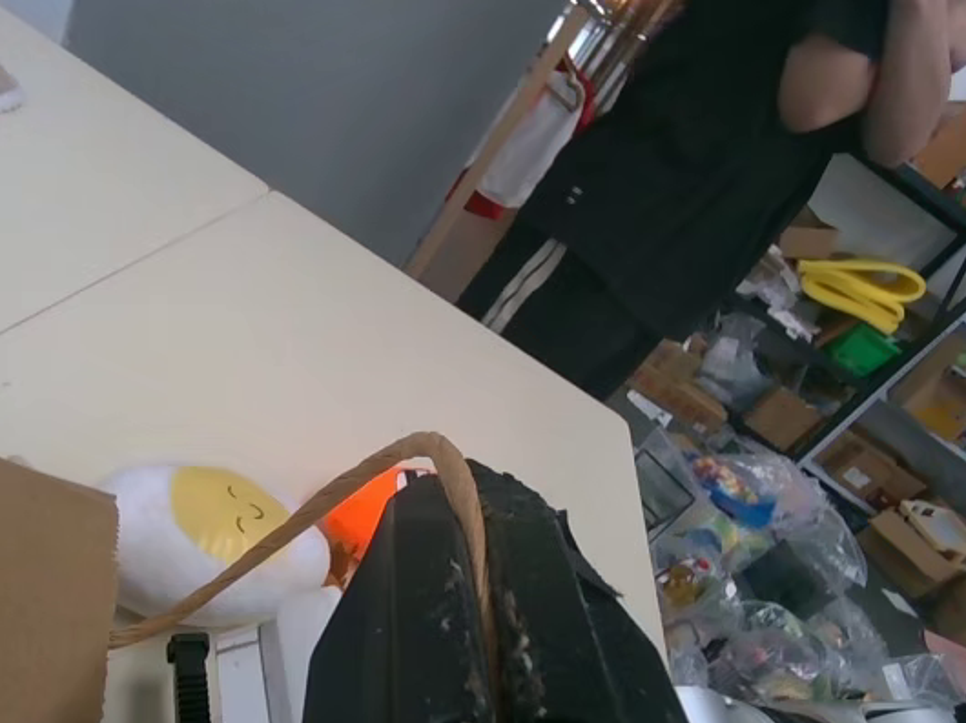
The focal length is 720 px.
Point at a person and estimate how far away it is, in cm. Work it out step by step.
Pixel: (691, 164)
Edges: (640, 55), (780, 232)
Apparent size = sqrt((780 - 640)^2 + (232 - 55)^2) = 226 px
Real size: about 29.2 cm
Depth = focal length * real size / apparent size = 720 * 29.2 / 226 = 93.0 cm
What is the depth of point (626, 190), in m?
0.911
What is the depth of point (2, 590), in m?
0.135
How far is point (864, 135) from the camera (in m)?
0.870
